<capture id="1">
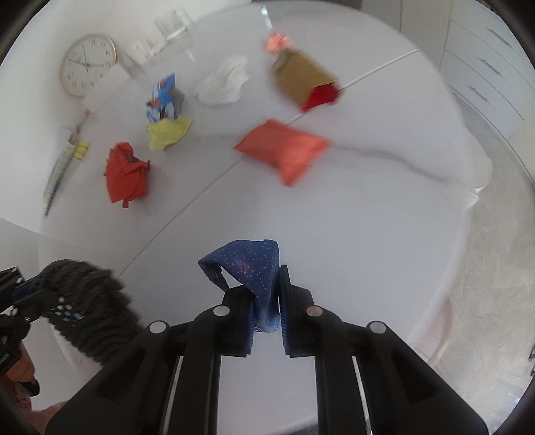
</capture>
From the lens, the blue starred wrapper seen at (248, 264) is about 10.0 centimeters away.
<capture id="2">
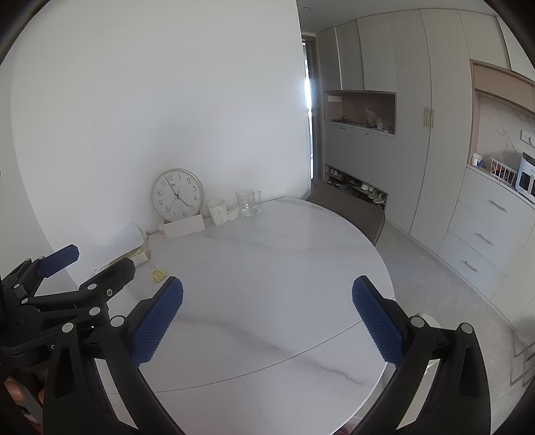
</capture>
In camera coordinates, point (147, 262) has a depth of 76.3 centimeters.
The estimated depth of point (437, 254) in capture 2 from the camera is 144.8 centimeters.
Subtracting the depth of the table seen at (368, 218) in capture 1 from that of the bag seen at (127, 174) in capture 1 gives 5.0 centimeters.
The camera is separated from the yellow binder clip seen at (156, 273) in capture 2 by 67.9 centimeters.
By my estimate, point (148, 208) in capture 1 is 22.5 centimeters from the camera.
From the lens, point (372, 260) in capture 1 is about 14.6 centimeters away.
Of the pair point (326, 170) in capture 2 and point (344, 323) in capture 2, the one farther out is point (326, 170) in capture 2.
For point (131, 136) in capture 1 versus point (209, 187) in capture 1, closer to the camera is point (209, 187) in capture 1.
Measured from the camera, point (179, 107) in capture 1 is 26.2 centimeters away.
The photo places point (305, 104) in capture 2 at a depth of 97.2 centimeters.
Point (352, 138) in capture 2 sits 219.2 centimeters from the camera.
